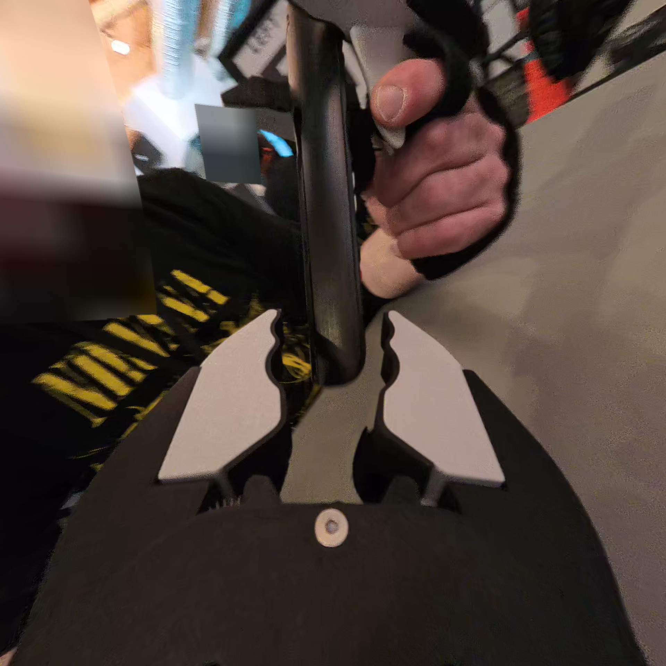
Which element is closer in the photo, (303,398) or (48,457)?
(48,457)

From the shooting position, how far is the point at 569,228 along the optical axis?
0.827ft

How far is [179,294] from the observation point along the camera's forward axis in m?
0.327

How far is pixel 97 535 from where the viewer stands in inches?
2.01

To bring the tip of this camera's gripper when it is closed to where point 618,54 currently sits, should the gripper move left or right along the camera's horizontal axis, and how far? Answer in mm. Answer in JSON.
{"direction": "right", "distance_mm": 511}

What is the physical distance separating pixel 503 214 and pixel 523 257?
138 mm

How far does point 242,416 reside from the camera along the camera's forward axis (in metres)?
0.074

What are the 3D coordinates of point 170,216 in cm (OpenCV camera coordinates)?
(-19.6, -14.0, 33.7)

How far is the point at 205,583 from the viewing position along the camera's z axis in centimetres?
4.3

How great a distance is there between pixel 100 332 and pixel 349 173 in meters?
0.303

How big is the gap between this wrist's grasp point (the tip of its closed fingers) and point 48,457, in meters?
0.309

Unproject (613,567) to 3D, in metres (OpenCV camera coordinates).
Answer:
(0.115, 0.096, 0.115)

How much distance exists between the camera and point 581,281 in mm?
210

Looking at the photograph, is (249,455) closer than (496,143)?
Yes

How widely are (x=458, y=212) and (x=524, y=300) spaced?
12.5cm

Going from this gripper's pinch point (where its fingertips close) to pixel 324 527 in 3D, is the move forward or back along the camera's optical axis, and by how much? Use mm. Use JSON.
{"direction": "back", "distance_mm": 93}

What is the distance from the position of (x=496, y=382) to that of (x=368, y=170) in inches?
6.63

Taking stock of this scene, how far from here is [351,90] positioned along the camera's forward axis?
0.167 m

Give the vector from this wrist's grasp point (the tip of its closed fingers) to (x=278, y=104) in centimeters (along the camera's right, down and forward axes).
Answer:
(-2.9, -11.2, 0.4)

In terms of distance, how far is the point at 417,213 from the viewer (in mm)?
155

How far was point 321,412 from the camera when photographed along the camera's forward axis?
1.047 feet

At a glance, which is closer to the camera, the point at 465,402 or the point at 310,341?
the point at 465,402

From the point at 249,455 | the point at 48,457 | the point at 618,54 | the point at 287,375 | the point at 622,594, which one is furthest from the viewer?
the point at 618,54

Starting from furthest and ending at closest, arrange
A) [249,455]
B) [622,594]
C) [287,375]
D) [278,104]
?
[287,375], [278,104], [622,594], [249,455]

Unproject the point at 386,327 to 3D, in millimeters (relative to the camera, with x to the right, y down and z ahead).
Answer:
(22, -2, 117)

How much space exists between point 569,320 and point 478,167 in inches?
5.05

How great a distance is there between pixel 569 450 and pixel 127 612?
0.629 ft
